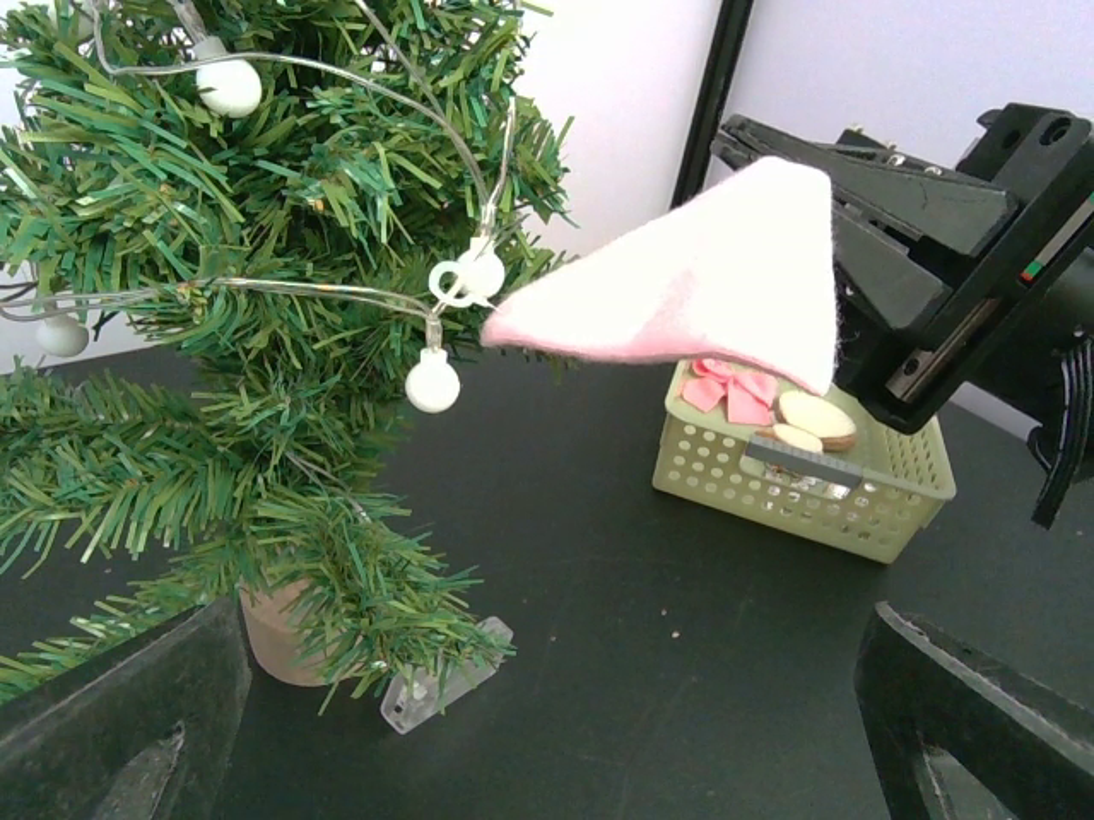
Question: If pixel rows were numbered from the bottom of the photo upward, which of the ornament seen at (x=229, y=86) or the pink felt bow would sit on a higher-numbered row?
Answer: the ornament

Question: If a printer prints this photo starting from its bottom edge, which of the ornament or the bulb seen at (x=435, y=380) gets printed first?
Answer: the bulb

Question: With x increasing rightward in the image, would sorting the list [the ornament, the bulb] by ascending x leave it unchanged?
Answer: yes

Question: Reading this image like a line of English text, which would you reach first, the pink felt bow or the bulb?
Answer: the bulb

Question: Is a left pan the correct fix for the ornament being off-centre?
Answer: yes

